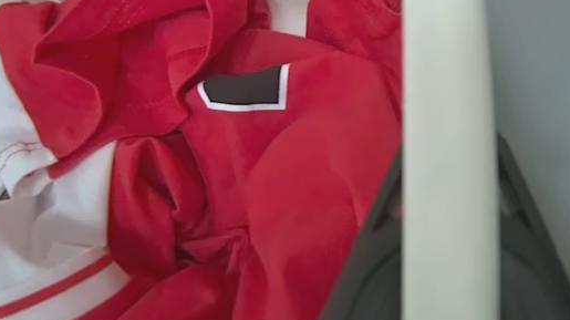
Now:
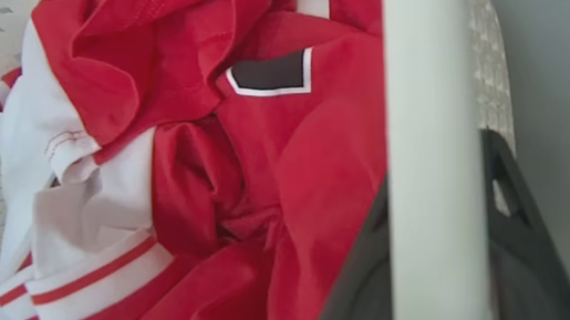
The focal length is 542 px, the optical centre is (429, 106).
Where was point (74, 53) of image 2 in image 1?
[36, 60]
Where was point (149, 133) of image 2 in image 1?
[110, 147]
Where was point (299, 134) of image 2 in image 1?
[271, 152]
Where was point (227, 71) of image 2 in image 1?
[198, 85]
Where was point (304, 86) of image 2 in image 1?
[279, 103]
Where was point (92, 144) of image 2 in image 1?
[48, 156]
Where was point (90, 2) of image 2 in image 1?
[52, 10]
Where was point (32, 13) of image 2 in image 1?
out of view
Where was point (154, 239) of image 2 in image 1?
[110, 258]
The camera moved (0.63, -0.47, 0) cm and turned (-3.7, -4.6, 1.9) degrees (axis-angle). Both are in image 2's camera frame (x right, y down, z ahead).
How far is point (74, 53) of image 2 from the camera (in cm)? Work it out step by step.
Same point in image 1: (36, 60)
Lens distortion: too large to triangulate
Estimated depth ≈ 19.6 cm
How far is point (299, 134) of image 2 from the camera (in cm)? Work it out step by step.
Same point in image 1: (271, 152)
Lens distortion: small
With the camera's turn undone = (271, 152) rotated by (3.7, 4.6, -1.9) degrees = (319, 121)
Shift in x = 319 - 299 = 20 px
Pixels from centre = 319 - 429 = -110 px
Depth = (focal length × move right - pixels from centre × move ahead) / shift = (542 × 0.63 - (-110) × 0) / 20 = (341.46 - 0) / 20 = 341.46 / 20 = 17.1 cm
